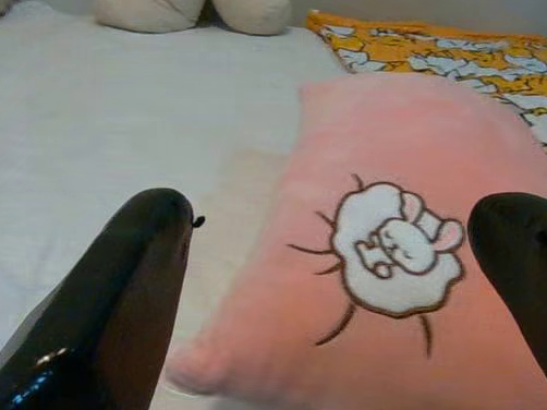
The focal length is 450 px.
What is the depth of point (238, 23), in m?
1.078
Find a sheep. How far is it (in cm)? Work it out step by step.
Pixel: (392, 251)
Edge pixels: (333, 219), (451, 285)
Size in the image = sqrt((451 - 333)^2 + (285 - 219)^2) = 135 px
Physical size ≈ 6.9 cm
Depth = focal length * physical size / size in the image = 450 * 6.9 / 135 = 23.0 cm
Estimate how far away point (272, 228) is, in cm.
25.8
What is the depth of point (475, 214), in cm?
10.2
